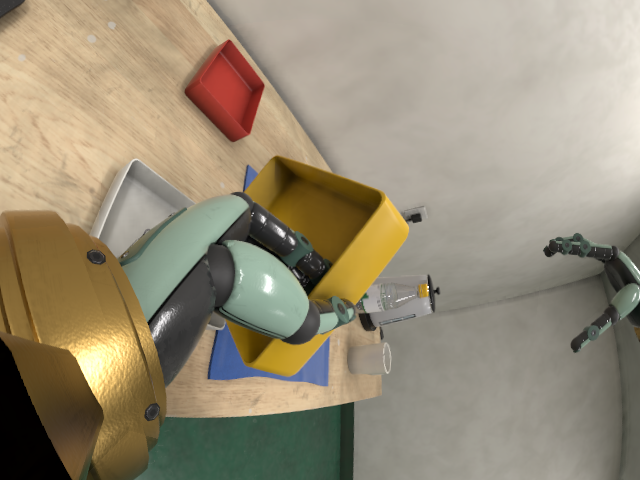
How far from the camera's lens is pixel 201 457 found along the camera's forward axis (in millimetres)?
976

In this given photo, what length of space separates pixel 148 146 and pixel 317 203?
0.681 feet

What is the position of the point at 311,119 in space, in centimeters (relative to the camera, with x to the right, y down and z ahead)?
(-2.2, -31.4, 68.9)

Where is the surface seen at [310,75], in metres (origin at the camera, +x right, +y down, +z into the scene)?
(-0.022, -0.379, 0.572)

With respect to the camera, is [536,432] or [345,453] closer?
[536,432]

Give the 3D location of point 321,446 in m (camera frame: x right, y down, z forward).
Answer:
(0.013, 1.747, 1.940)

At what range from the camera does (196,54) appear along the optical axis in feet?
1.152

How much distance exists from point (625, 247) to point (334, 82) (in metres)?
2.543

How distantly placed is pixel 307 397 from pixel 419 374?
2.256 meters

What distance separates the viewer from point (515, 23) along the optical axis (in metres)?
0.381

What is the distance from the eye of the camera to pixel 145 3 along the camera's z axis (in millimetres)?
247

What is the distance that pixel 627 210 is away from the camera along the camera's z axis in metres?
0.899

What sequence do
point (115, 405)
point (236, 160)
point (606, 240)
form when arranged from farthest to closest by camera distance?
point (606, 240) > point (236, 160) > point (115, 405)

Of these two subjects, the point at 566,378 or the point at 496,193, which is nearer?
the point at 496,193

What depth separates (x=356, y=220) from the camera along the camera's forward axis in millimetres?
190

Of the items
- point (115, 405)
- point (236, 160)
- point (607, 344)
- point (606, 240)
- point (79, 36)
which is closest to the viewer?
point (115, 405)

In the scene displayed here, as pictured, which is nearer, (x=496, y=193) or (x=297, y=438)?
(x=496, y=193)

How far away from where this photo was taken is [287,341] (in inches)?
3.88

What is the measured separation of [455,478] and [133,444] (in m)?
2.884

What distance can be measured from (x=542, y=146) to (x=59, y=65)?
3.687 feet

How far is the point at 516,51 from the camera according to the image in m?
0.441

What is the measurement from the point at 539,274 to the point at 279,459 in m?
2.283

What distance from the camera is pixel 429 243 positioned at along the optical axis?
127.1cm
